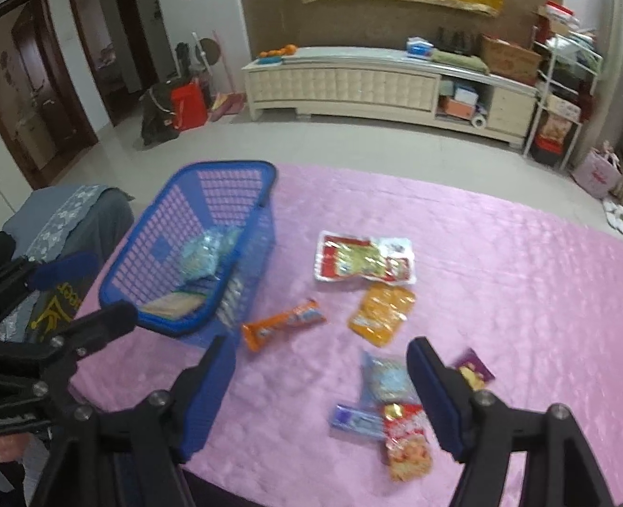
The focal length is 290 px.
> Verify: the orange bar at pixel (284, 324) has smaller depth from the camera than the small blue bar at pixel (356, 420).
no
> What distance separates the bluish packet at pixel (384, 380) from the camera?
29.4 cm
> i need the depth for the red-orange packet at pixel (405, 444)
24.3 cm
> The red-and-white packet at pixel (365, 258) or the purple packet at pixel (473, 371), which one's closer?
the purple packet
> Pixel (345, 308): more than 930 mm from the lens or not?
no
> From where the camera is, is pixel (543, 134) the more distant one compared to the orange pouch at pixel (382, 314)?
yes
